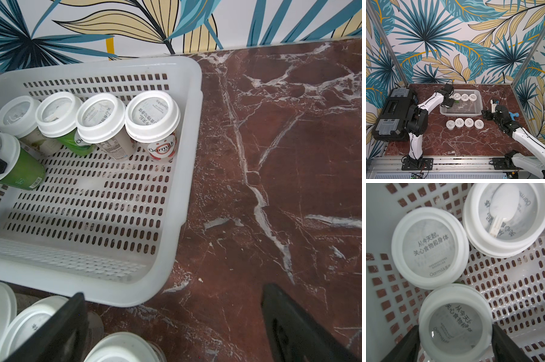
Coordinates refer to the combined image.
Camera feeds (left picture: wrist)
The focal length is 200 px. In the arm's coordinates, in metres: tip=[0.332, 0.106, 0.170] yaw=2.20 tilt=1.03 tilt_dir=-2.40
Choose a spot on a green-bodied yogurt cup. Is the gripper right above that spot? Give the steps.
Green-bodied yogurt cup: pixel (25, 169)
Where the gripper would land: (201, 305)
Offset right in the picture: about -0.246 m
Offset up in the picture: about 0.158 m
Picture right, in the arm's axes = (cos(yaw), sin(yaw)) = (cos(2.20), sin(2.20)) = (-0.589, 0.808)
Picture up, in the arm's axes = (-sin(yaw), cos(yaw)) = (-0.808, -0.589)
Move = offset right * picture right + offset up * picture up = -0.246 * (-0.589, 0.808) + 0.158 * (-0.808, -0.589) = (0.017, -0.292) m
Goal = tip + move = (0.332, 0.106) + (0.017, -0.292) = (0.349, -0.186) m
Distance to move = sqrt(0.017^2 + (-0.292)^2) = 0.292 m
Lined up (within 0.02 m)? 0.292 >= 0.02, so no
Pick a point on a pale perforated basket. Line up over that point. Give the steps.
Pale perforated basket: pixel (15, 263)
Where the gripper would land: (201, 305)
Offset right in the picture: about -0.152 m
Offset up in the picture: about 0.025 m
Picture right, in the arm's axes = (cos(yaw), sin(yaw)) = (cos(2.20), sin(2.20)) = (-0.589, 0.808)
Picture up, in the arm's axes = (-sin(yaw), cos(yaw)) = (-0.808, -0.589)
Move = offset right * picture right + offset up * picture up = -0.152 * (-0.589, 0.808) + 0.025 * (-0.808, -0.589) = (0.069, -0.138) m
Goal = tip + move = (0.332, 0.106) + (0.069, -0.138) = (0.401, -0.032) m
Distance to move = sqrt(0.069^2 + (-0.138)^2) = 0.154 m
Lined up before moving (within 0.02 m)? 0.154 >= 0.02, so no
